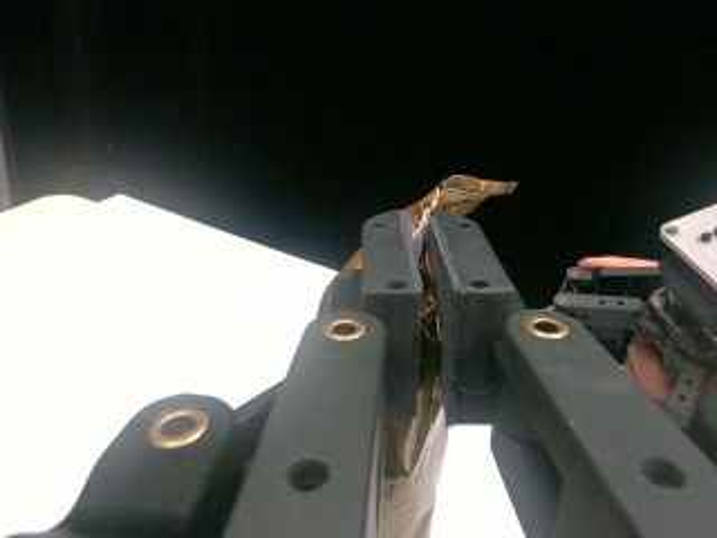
How much farther pixel (110, 189) is than pixel (516, 119) from the camera: 596 mm.
In terms of distance to the camera, between pixel (193, 209) and pixel (482, 84) the larger belongs to pixel (193, 209).
Pixel (579, 128) sits 782 mm from the camera.
In camera coordinates, pixel (449, 54) has a depth of 845 mm.
The camera sees pixel (601, 61) at a depth of 734 mm.
